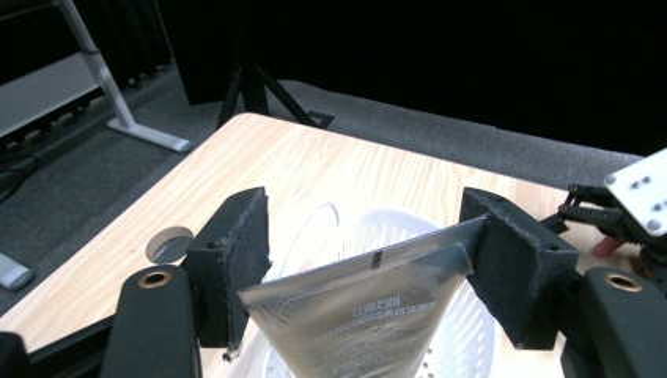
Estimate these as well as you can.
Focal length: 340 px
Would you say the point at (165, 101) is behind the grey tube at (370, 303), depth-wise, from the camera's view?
Yep.

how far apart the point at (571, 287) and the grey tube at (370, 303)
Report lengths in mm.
Approximately 41 millimeters.

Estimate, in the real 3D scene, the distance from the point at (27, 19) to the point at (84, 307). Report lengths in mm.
Approximately 1446 millimeters.

